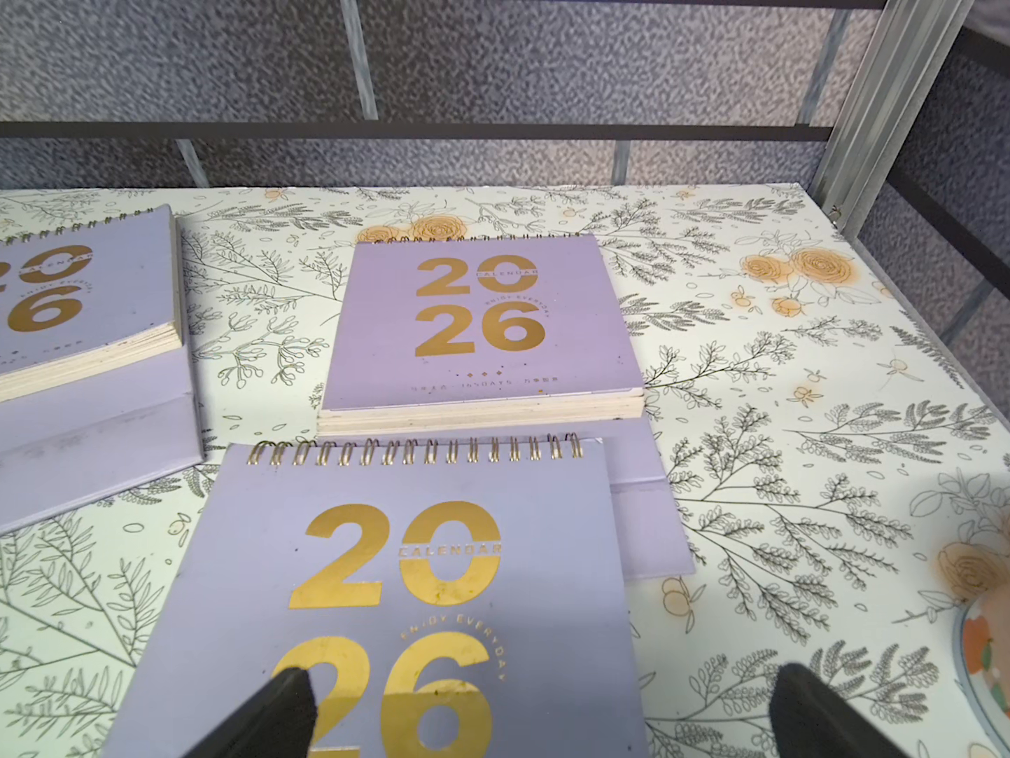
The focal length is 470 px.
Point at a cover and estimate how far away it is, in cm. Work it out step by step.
Position in the image: (467, 319)
Opposite edges: (338, 327), (619, 308)
Size in pixels = √((619 − 338)² + (327 − 308)²) = 282 px
Physical size ≈ 14.9 cm
Depth = focal length × physical size / size in pixels = 470 × 14.9 / 282 = 24.8 cm
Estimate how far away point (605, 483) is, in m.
0.181
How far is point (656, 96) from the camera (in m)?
0.390
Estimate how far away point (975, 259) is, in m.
0.323
